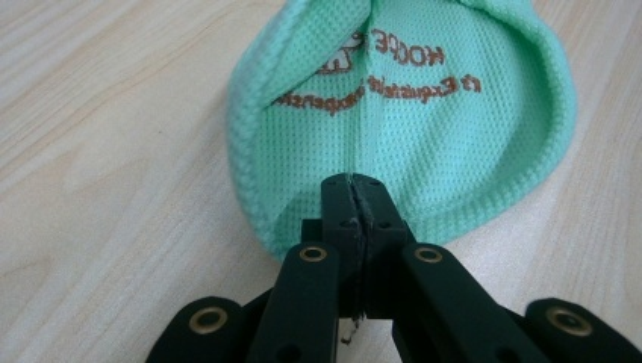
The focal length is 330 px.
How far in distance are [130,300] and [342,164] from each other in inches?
3.06

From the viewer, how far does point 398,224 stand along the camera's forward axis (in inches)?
3.02

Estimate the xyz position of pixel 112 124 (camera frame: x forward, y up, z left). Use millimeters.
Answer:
(118, 21, 75)

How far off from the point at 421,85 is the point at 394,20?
0.029 metres

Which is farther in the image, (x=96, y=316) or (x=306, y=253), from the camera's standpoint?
(x=96, y=316)

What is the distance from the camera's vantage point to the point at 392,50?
0.116 meters

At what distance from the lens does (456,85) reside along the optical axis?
11.6 cm

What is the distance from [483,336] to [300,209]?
5.8cm

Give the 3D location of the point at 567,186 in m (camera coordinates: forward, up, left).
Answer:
(0.126, -0.002, -0.095)

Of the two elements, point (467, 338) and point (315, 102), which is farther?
point (315, 102)

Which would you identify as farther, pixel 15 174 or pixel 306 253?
pixel 15 174

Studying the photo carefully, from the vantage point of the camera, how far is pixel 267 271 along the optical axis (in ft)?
0.341

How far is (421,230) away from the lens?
0.096m

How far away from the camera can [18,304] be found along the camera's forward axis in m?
0.098

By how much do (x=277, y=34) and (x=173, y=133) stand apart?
0.052 meters

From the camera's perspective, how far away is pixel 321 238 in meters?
0.081

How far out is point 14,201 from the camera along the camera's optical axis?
107 mm
